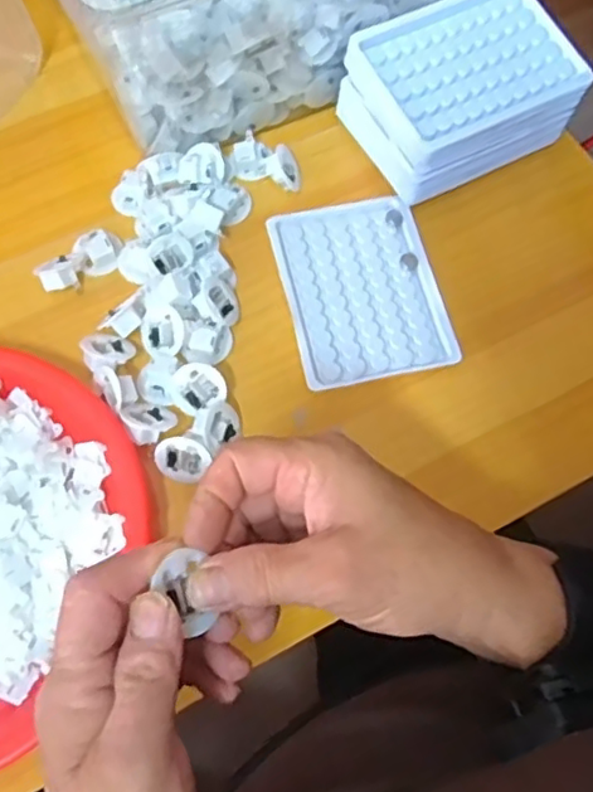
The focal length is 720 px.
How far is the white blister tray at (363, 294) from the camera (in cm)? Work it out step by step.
Endpoints: (341, 205), (386, 378)
Physical span ≈ 11.6 cm
Span in the image = √((386 - 341)² + (378 - 205)²) = 179 px
Depth = focal length × physical span / span in the image = 720 × 11.6 / 179 = 46.7 cm
